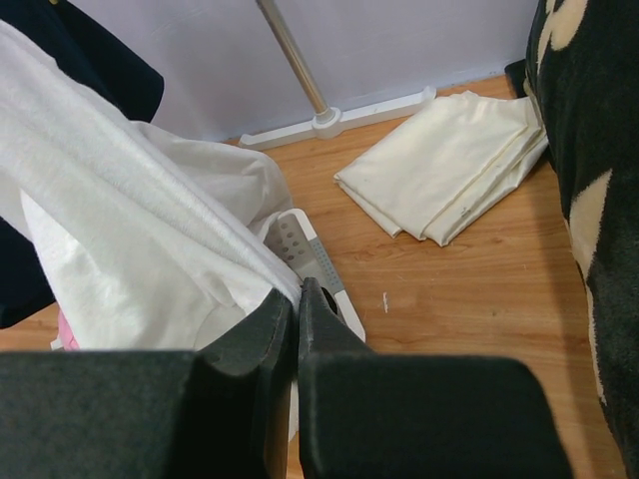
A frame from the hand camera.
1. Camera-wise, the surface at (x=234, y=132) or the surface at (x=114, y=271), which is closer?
The surface at (x=114, y=271).
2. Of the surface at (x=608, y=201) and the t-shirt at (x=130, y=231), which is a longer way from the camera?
The surface at (x=608, y=201).
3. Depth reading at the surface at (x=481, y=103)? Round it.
0.54 m.
